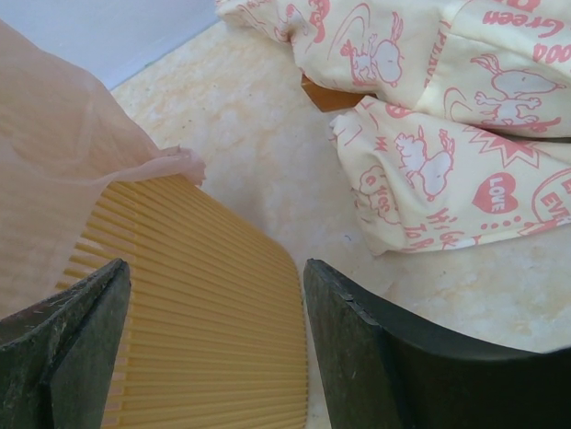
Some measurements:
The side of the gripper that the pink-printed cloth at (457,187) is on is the right.
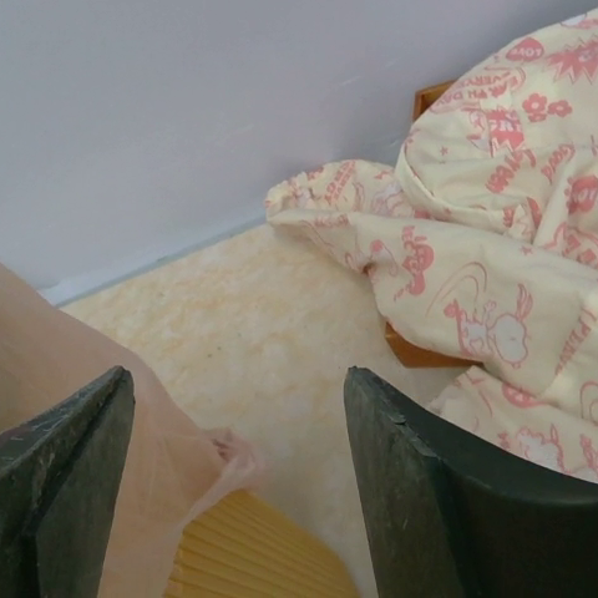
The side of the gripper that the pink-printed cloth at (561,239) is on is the right.
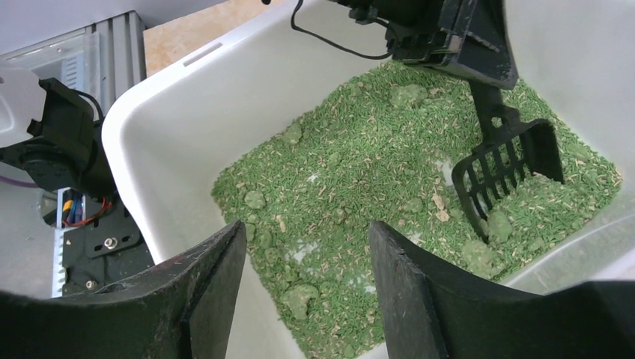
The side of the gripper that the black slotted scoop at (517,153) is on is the right.
